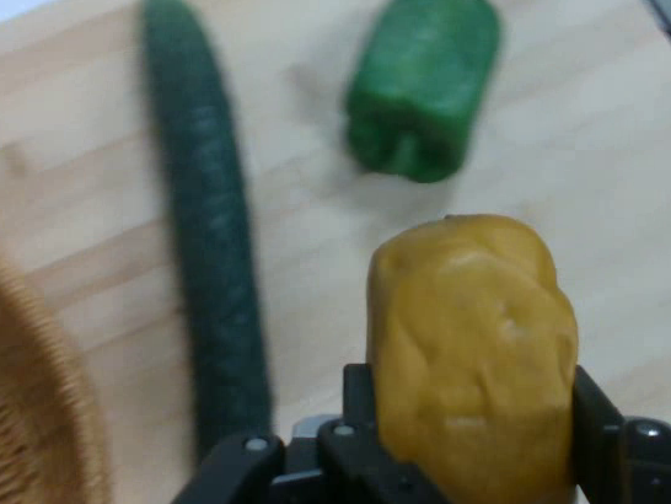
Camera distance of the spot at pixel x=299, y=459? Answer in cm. Around 13.7 cm
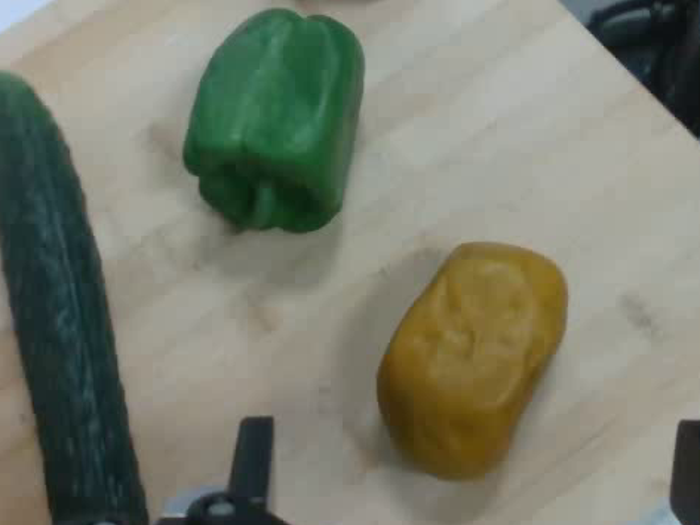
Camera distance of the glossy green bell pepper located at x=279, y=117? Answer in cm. Around 35.1 cm
